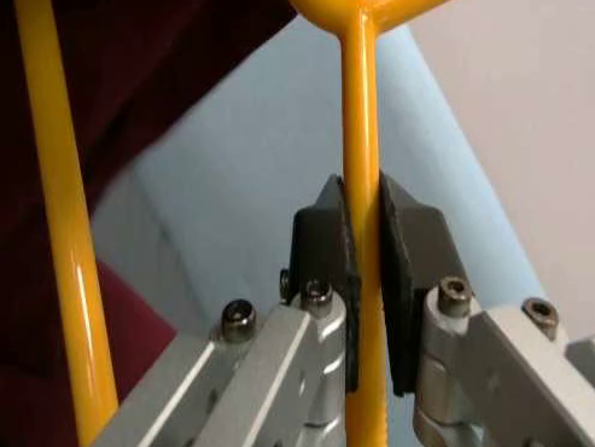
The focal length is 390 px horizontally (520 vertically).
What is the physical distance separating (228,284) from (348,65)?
438 mm

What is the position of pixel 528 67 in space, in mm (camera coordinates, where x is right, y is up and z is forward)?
(299, 152, 481)

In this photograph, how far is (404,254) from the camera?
0.09 m

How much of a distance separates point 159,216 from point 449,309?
0.54m

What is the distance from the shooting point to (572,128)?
0.47 meters

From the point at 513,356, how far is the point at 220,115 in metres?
0.50

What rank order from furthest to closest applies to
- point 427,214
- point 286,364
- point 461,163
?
point 461,163 → point 427,214 → point 286,364

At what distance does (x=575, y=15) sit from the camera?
448mm

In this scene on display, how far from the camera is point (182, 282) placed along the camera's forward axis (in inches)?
21.88

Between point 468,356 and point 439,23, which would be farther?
point 439,23

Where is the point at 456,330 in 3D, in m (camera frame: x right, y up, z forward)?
(0.033, -0.016, 0.079)

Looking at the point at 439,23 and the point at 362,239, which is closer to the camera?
the point at 362,239

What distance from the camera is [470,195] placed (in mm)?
443

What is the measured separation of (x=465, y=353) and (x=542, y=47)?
51.8 centimetres

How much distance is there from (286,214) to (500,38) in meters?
0.33

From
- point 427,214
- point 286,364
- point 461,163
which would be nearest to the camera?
point 286,364

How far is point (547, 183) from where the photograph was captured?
488mm

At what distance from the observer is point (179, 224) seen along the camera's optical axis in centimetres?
56.1

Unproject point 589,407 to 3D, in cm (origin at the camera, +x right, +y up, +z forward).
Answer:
(4.2, -2.0, 5.4)

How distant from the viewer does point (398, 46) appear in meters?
0.47

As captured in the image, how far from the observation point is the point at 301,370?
0.07 meters

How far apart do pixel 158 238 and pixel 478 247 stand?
415 mm
